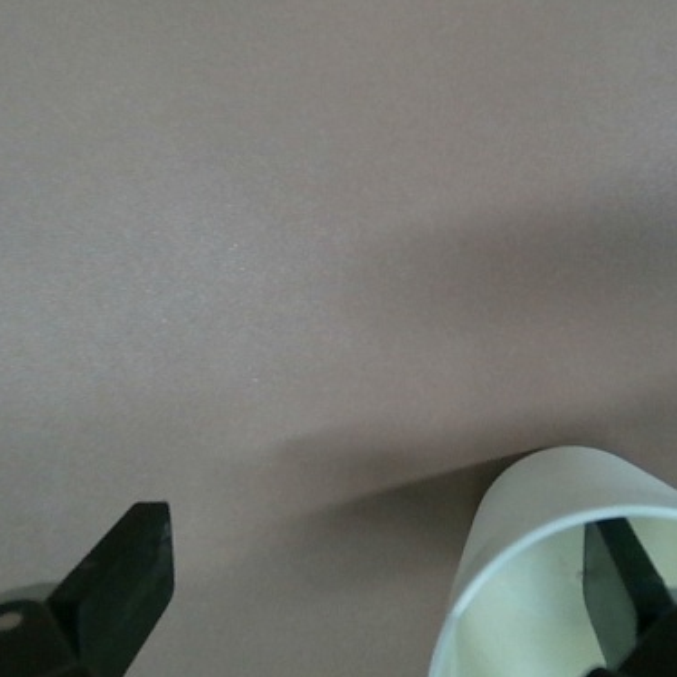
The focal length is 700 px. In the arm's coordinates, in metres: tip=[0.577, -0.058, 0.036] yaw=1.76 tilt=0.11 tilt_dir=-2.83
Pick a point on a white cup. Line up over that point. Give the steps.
White cup: at (518, 643)
Spot straight below the gripper: (389, 493)
Gap right in the image ≈ 0.035 m
Gap up in the image ≈ -0.036 m
Image right, in the arm's axes = (cos(yaw), sin(yaw)) = (cos(1.76), sin(1.76)) = (-0.188, 0.982)
Image up, in the arm's axes = (-sin(yaw), cos(yaw)) = (-0.982, -0.188)
Move = gap right × image right + gap up × image up = 0.035 × (-0.188, 0.982) + (-0.036) × (-0.982, -0.188) = (0.029, 0.041) m
New position = tip + move = (0.577, -0.058) + (0.029, 0.041) = (0.606, -0.017) m
Length of the move = √(0.029² + 0.041²) = 0.050 m
Lined up already (within 0.02 m)? 0.050 ≥ 0.02, so no
